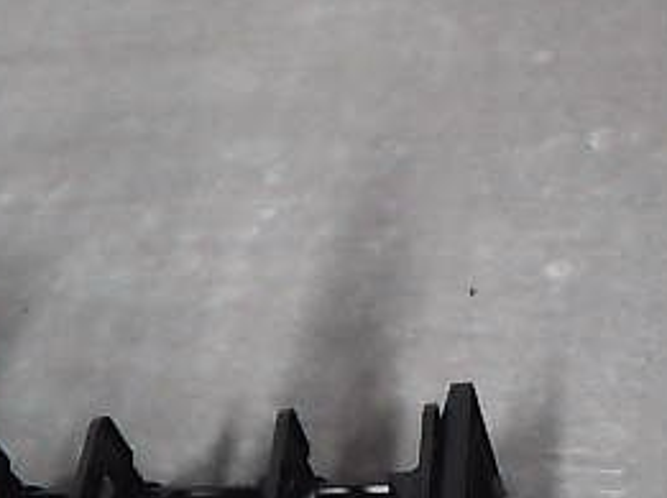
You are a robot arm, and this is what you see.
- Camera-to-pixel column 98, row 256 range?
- 59.3 cm
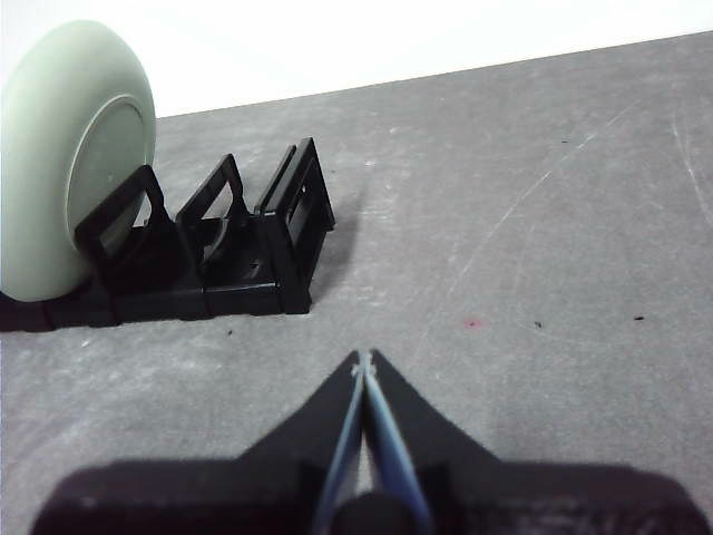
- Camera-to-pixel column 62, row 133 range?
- 28.7 cm
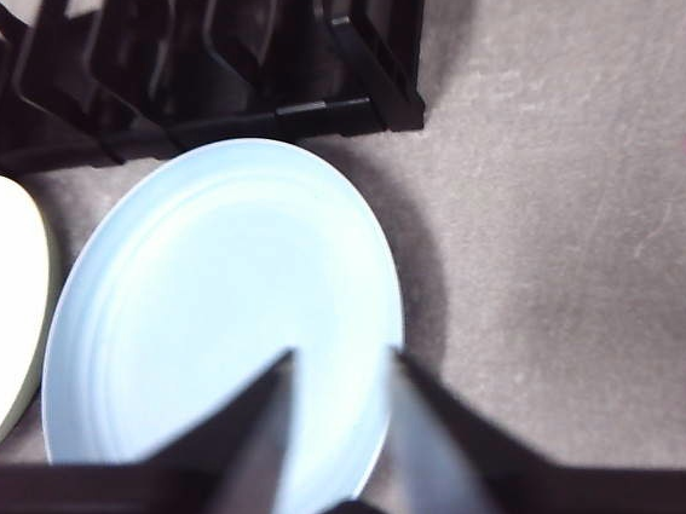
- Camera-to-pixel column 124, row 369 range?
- 29.7 cm
